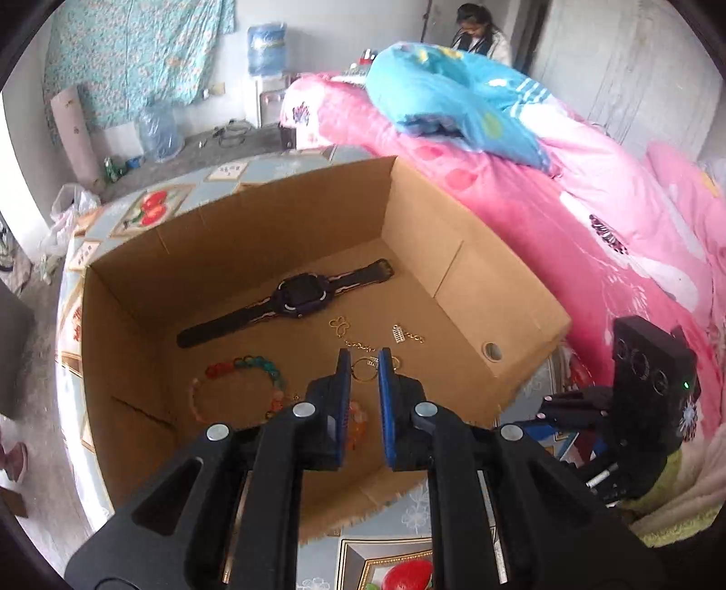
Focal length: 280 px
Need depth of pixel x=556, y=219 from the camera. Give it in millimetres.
It's roughly 366 mm from the lens.
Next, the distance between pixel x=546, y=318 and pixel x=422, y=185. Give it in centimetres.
Close to 15.8 cm.
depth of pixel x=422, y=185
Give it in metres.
Depth: 0.241 m.
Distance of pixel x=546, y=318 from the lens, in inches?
It's 6.8 in away.
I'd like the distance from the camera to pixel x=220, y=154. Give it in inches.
51.9 in, roughly.
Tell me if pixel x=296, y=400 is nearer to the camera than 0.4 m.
yes
